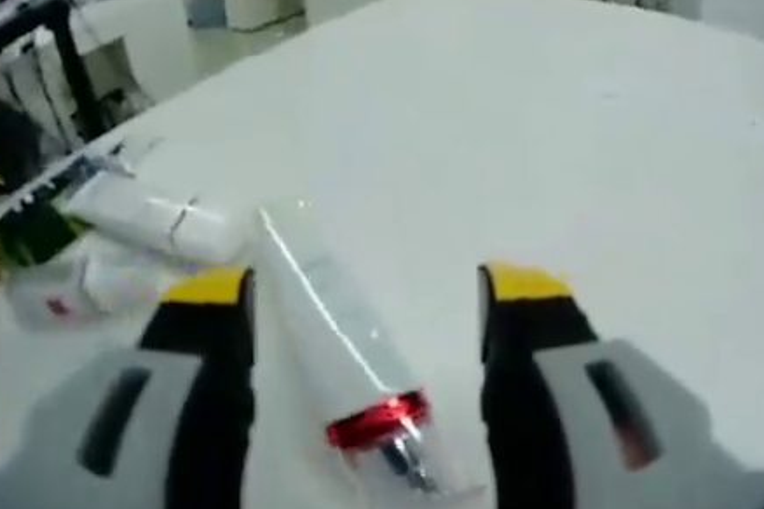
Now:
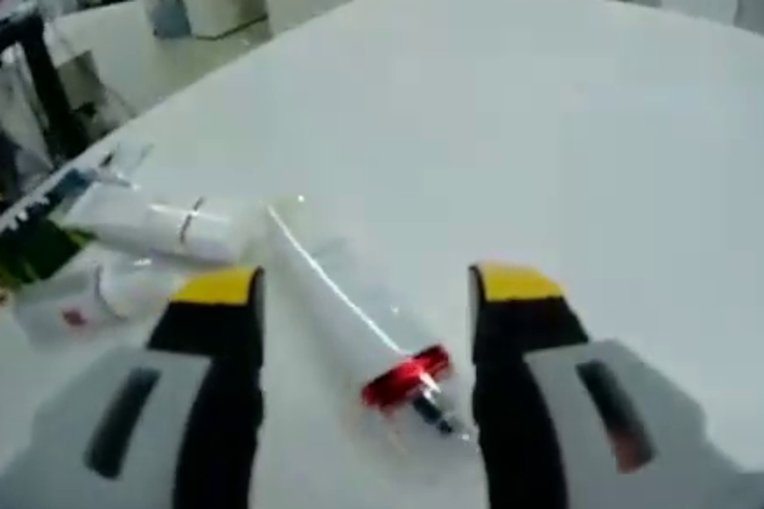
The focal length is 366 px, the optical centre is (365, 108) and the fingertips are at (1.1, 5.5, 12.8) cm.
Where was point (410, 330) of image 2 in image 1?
[388, 359]
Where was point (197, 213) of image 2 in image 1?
[193, 209]
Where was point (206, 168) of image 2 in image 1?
[216, 162]
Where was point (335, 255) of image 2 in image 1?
[323, 269]
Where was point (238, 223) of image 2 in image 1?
[232, 223]
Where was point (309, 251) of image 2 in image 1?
[298, 262]
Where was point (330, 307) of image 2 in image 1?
[310, 326]
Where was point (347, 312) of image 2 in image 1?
[327, 333]
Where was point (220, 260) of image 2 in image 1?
[209, 261]
